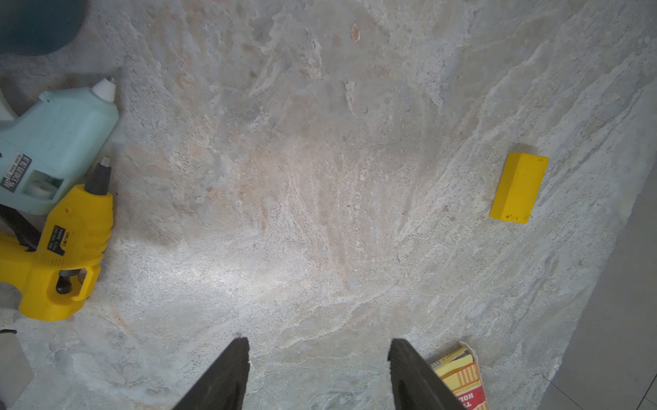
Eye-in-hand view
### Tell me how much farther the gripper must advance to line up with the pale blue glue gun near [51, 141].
4.0 inches along the approach axis.

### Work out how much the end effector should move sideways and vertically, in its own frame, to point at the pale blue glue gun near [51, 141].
To center the pale blue glue gun near [51, 141] on the tool axis, the gripper moves 7.4 inches to the left and 2.4 inches up.

